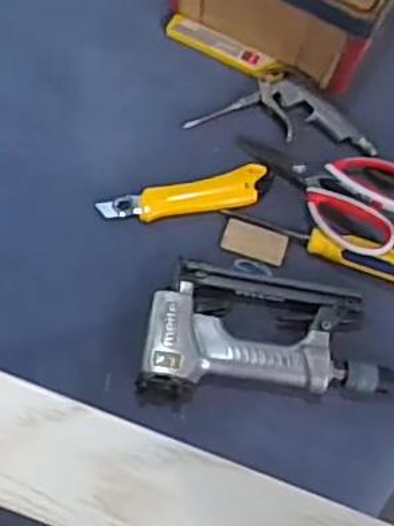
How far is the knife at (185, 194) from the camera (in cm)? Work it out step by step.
Edges: (100, 214), (269, 174)
True size across the line of sight ~ 17.4 cm
Apparent size = sqrt((269 - 100)**2 + (214 - 174)**2) = 174 px
Focal length ~ 750 px
Distance from the camera = focal length * true size / apparent size = 750 * 17.4 / 174 = 75.0 cm
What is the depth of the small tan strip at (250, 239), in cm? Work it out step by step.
Edges: (222, 232), (286, 253)
True size across the line of sight ~ 6.6 cm
Apparent size = sqrt((286 - 222)**2 + (253 - 232)**2) = 67 px
Distance from the camera = focal length * true size / apparent size = 750 * 6.6 / 67 = 73.9 cm
